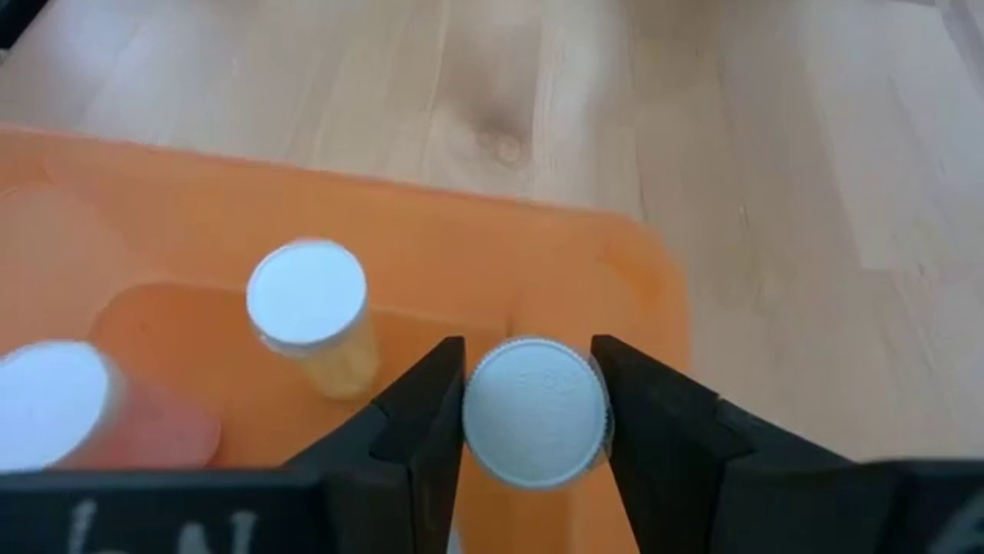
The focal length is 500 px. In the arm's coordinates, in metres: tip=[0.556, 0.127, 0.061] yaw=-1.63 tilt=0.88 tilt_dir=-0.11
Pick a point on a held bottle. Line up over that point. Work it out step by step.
Held bottle: at (534, 414)
Going straight down, the gripper lands at: (539, 363)
Error right in the image ≈ -0.004 m
Error up in the image ≈ -0.015 m
Image right, in the arm's axes = (cos(yaw), sin(yaw)) = (cos(-1.63), sin(-1.63)) = (-0.059, -0.998)
Image up, in the arm's axes = (-sin(yaw), cos(yaw)) = (0.998, -0.059)
Move = error right × image right + error up × image up = -0.004 × (-0.059, -0.998) + (-0.015) × (0.998, -0.059) = (-0.015, 0.005) m
Goal = tip + move = (0.556, 0.127) + (-0.015, 0.005) = (0.541, 0.132) m
Length of the move = √((-0.015)² + 0.005²) = 0.016 m
Lined up to begin with (within 0.02 m)? 0.016 < 0.02, so yes
